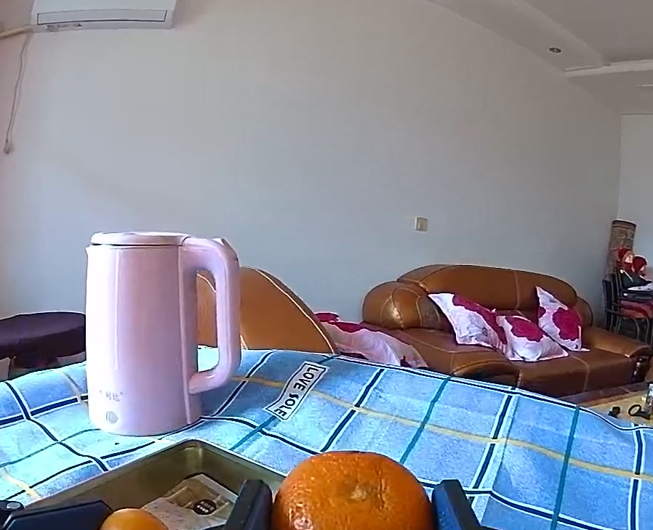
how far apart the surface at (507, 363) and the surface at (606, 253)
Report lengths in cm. 263.3 centimeters
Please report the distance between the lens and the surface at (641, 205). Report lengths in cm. 369.0 centimeters
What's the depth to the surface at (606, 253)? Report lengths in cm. 385.4 centimeters
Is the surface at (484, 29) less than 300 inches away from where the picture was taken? Yes
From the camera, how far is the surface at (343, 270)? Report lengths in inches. 106.6 inches
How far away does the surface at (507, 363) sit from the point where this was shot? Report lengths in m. 2.111 meters
